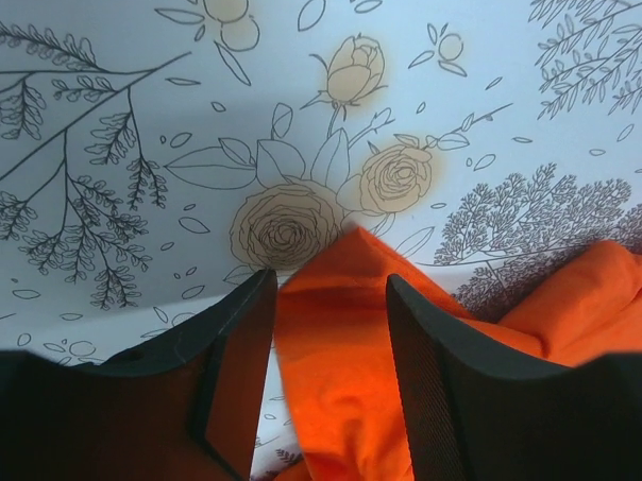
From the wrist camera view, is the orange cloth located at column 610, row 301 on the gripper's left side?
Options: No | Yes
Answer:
No
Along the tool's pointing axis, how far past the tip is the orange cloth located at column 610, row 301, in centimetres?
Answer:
1.0 centimetres.
